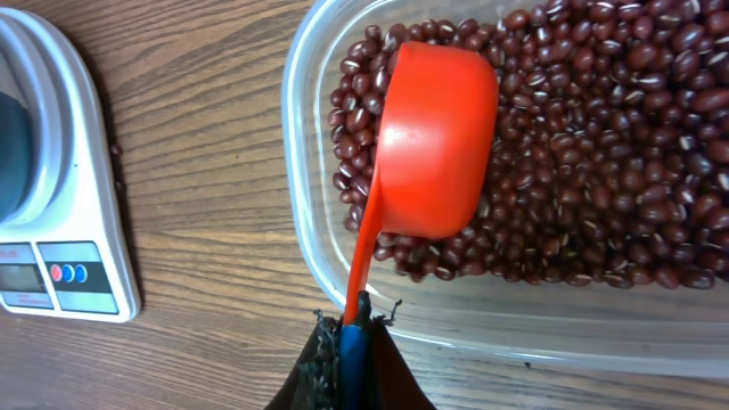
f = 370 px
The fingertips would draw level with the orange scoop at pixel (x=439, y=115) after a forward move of 2.3 centimeters.
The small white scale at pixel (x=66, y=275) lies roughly 27.3 centimeters from the fingertips.
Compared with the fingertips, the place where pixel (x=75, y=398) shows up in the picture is lower.
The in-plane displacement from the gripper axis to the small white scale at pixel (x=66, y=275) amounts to 21.4 centimeters to the left and 8.5 centimeters down.
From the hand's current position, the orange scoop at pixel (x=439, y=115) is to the right.
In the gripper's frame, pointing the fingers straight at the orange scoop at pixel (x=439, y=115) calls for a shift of 2.0 centimeters to the right and 5.2 centimeters up.
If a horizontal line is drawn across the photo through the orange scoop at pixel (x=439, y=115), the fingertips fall below it.
